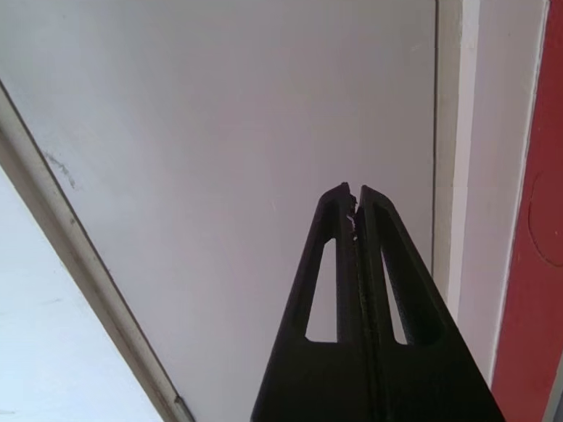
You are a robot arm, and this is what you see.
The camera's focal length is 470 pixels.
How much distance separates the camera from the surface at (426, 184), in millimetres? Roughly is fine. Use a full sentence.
In this image, the depth of the surface at (426, 184) is roughly 713 mm.
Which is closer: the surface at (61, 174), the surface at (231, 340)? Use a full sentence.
When the surface at (61, 174) and the surface at (231, 340) are compared by distance to the camera, the closer is the surface at (61, 174).
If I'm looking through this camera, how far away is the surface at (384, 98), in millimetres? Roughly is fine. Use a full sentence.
The surface at (384, 98) appears at a camera distance of 622 mm.
